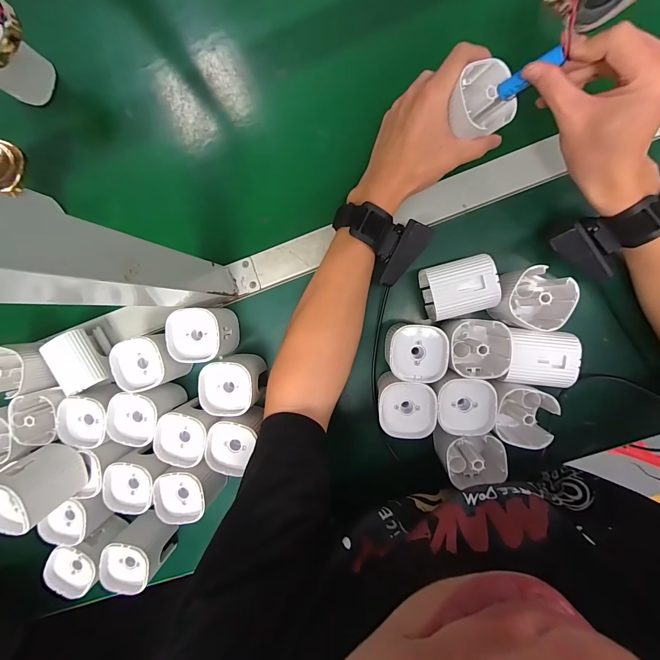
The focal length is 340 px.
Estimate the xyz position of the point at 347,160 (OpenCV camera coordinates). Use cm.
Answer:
(2.1, -20.0, 39.4)

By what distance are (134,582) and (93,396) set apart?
20.7cm

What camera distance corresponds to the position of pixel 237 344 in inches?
15.37

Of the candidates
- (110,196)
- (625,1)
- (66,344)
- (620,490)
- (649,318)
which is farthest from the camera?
(110,196)

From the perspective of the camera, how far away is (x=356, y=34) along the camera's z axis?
37.3 cm

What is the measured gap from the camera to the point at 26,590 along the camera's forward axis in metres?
0.421

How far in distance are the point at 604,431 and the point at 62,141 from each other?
0.718 m

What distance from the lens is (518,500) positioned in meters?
0.264

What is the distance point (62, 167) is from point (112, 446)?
346mm

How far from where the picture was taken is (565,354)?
1.037 ft

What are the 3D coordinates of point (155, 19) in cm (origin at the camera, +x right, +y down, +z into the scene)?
(-21.9, -38.8, 42.0)

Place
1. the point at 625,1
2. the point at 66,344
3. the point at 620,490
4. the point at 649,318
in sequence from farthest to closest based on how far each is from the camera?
1. the point at 66,344
2. the point at 649,318
3. the point at 620,490
4. the point at 625,1

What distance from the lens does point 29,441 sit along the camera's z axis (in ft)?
1.205

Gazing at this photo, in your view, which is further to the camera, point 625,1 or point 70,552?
point 70,552

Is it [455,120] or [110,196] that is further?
[110,196]

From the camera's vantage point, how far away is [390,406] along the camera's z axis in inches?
13.04

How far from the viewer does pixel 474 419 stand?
32.1cm

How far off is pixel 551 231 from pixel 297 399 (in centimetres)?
30.9

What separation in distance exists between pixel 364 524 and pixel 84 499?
12.08 inches

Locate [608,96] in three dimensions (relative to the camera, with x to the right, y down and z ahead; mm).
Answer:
(198, -167, 239)

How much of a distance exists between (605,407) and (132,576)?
21.46 inches

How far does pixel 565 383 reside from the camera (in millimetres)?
321

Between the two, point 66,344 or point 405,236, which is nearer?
point 405,236
